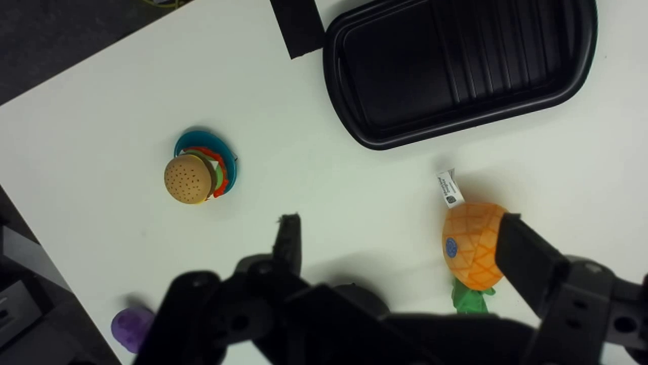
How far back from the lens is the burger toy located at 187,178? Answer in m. The camera is 0.486 m from the burger toy located at 187,178.
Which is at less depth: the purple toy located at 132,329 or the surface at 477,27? Pretty sure it's the surface at 477,27.
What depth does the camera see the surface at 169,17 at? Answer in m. Looks like 0.471 m.
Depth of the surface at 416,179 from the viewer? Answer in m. Roughly 0.464 m from the viewpoint.
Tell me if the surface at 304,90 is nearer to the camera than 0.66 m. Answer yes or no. Yes.
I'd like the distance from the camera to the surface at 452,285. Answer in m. About 0.509 m.
